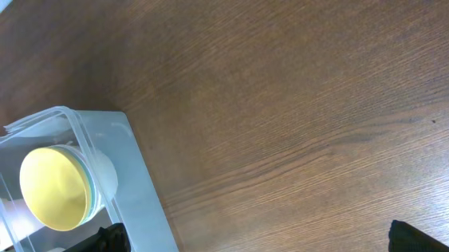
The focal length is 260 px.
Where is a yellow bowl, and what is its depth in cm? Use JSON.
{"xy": [53, 182], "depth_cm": 35.6}
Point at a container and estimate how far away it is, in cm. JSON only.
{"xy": [91, 132], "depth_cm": 30.8}
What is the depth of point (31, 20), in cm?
40.9
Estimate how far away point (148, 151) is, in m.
0.385
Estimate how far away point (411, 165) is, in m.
0.289
